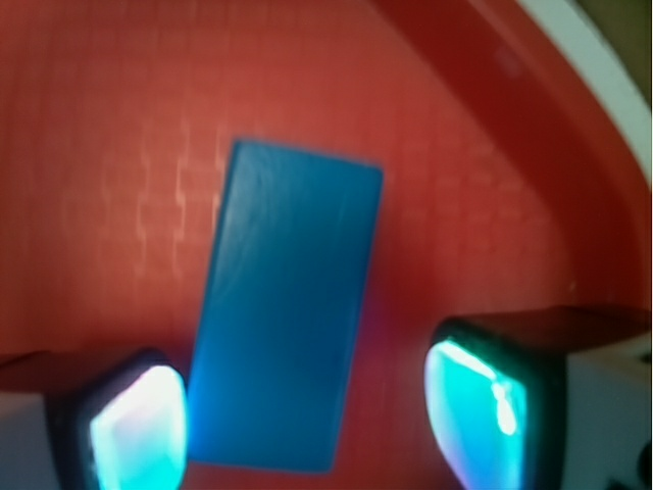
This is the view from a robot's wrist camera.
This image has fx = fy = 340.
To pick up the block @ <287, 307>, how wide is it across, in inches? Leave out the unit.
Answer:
1.5
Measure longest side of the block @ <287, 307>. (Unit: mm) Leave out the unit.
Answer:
79
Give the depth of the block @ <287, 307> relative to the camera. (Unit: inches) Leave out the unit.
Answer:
3.2
